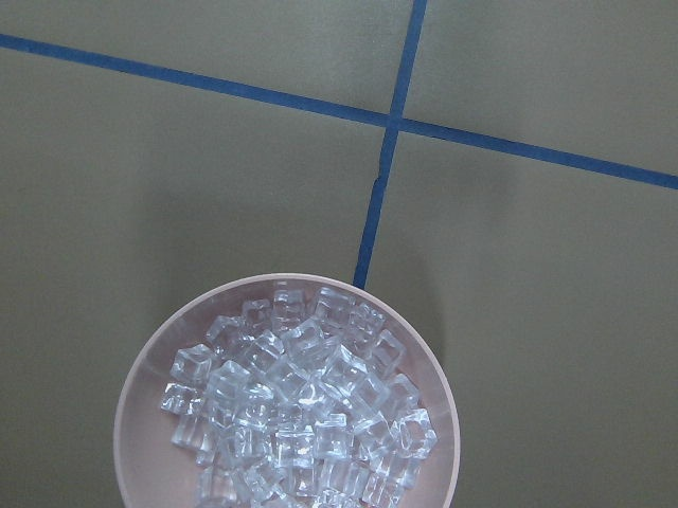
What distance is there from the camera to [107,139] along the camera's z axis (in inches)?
14.96

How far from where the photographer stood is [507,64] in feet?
1.239

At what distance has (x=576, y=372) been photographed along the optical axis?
380 mm

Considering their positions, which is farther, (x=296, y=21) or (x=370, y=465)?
(x=296, y=21)

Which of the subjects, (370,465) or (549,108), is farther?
(549,108)

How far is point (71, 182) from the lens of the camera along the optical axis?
380 millimetres

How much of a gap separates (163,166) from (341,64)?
0.522ft

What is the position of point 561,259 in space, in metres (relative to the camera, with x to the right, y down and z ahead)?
(0.171, 0.006, 0.379)

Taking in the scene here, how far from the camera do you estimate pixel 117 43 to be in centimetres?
37.9

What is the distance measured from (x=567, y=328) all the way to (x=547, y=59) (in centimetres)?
20.9

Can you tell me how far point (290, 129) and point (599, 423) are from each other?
33.1 cm

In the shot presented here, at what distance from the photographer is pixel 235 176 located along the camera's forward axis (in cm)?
38.0

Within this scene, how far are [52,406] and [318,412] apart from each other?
0.724 ft

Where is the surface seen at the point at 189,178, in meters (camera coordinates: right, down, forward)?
(-0.117, -0.058, 0.380)

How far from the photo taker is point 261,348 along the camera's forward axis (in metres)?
0.332

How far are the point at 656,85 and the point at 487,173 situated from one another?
147 mm

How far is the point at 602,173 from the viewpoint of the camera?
37.8cm

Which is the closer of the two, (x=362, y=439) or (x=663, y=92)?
(x=362, y=439)

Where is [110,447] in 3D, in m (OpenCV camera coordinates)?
(-0.179, 0.152, 0.382)

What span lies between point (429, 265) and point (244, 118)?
183 mm

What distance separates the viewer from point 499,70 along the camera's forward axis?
378mm
